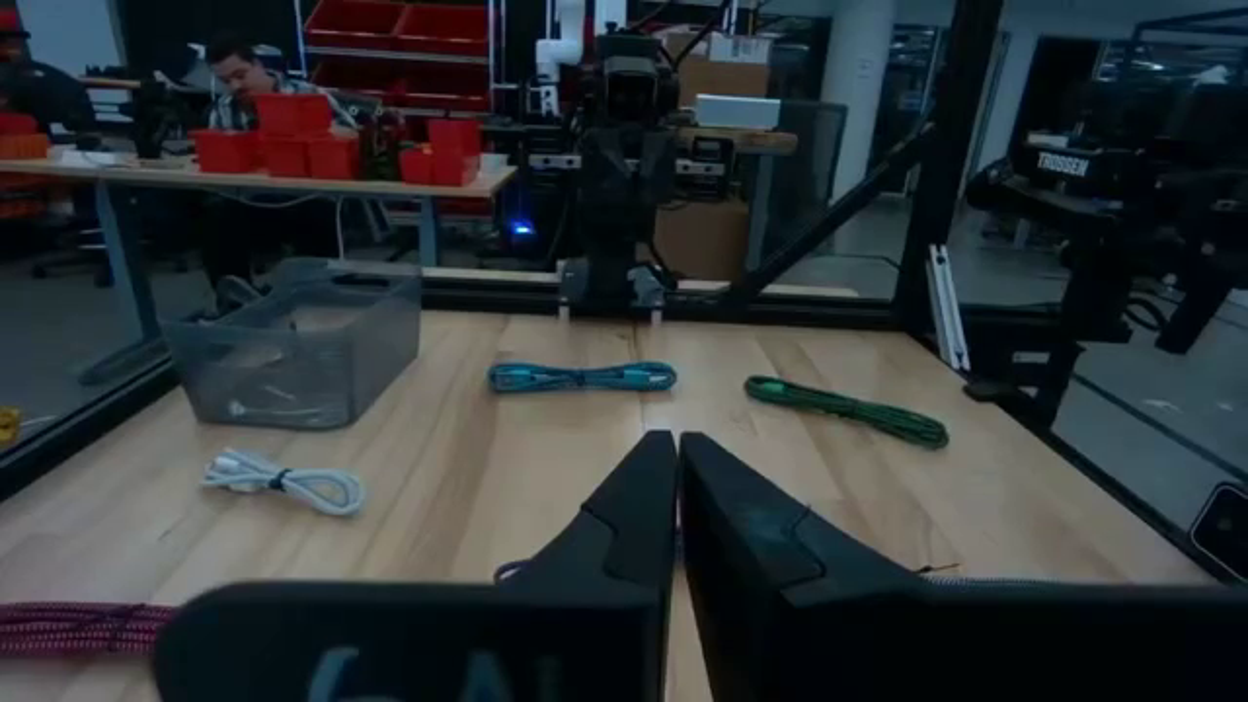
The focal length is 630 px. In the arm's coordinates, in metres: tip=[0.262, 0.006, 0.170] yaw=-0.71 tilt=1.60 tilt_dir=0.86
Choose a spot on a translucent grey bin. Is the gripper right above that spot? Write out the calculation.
Translucent grey bin: at (287, 367)
Where the gripper would land: below the image
Offset right in the image ≈ -0.251 m
Offset up in the image ≈ 0.332 m
Image right, in the arm's axes = (cos(yaw), sin(yaw)) = (cos(-0.71), sin(-0.71)) = (0.758, -0.652)
Image up, in the arm's axes = (-sin(yaw), cos(yaw)) = (0.652, 0.758)
Move = offset right * image right + offset up * image up = -0.251 * (0.758, -0.652) + 0.332 * (0.652, 0.758) = (0.026, 0.415) m
New position = tip + move = (0.262, 0.006) + (0.026, 0.415) = (0.288, 0.421) m
Distance to move = sqrt(0.026^2 + 0.415^2) = 0.416 m
Lined up (within 0.02 m)? 0.416 >= 0.02, so no
